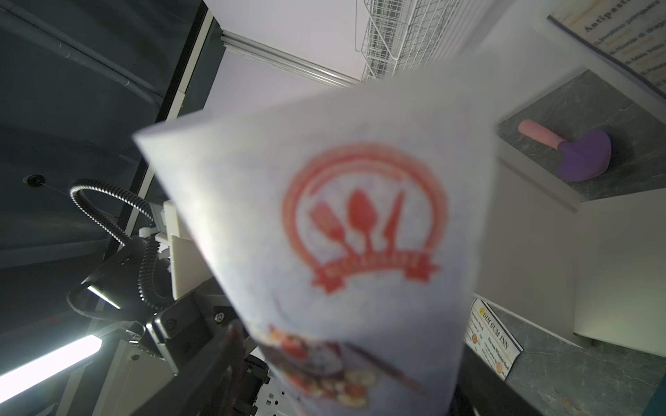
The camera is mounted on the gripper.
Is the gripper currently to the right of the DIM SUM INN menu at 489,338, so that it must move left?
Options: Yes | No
No
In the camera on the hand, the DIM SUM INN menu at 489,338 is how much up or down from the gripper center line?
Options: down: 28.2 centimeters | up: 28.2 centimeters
down: 28.2 centimeters
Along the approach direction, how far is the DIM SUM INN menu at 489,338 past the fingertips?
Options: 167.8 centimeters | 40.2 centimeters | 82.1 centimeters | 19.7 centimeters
19.7 centimeters
